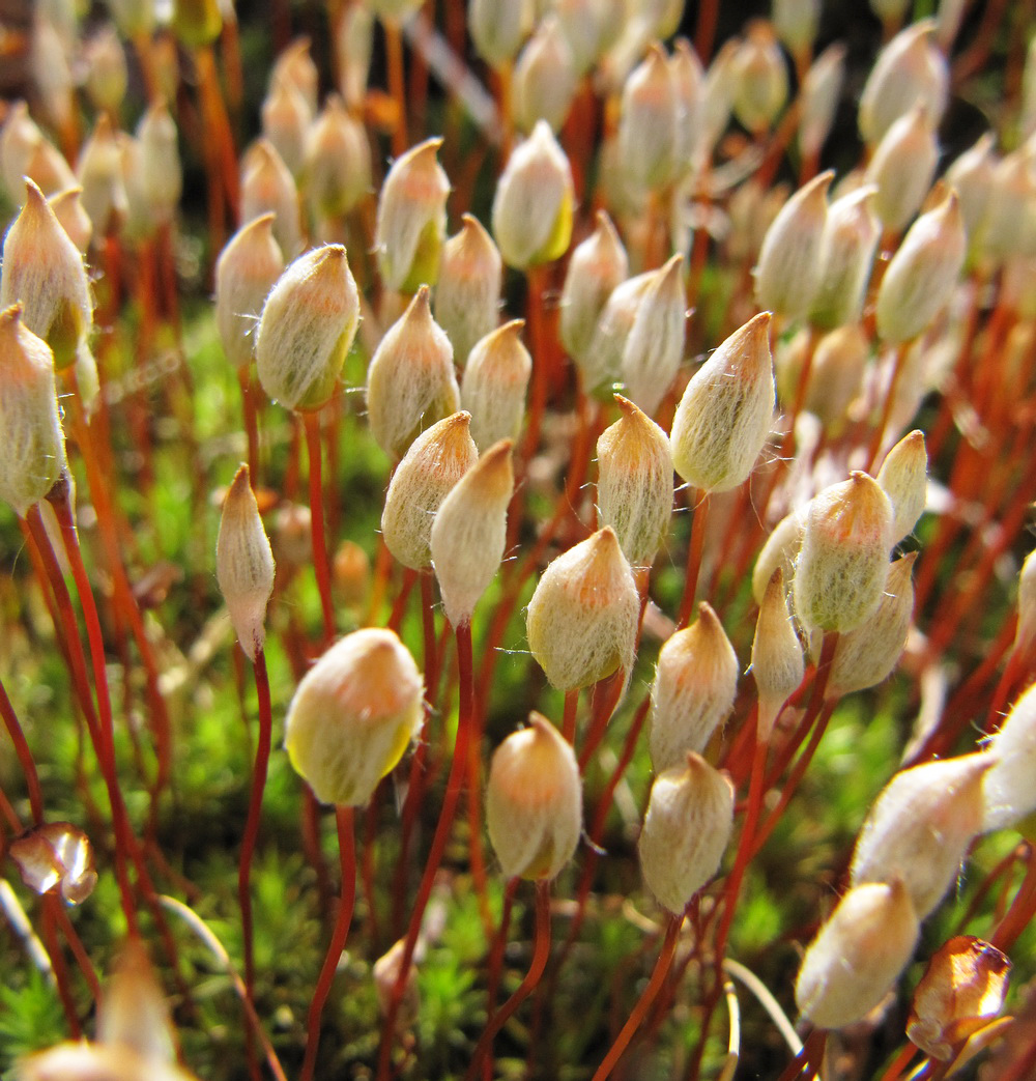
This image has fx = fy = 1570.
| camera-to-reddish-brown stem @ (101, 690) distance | 0.061m. |
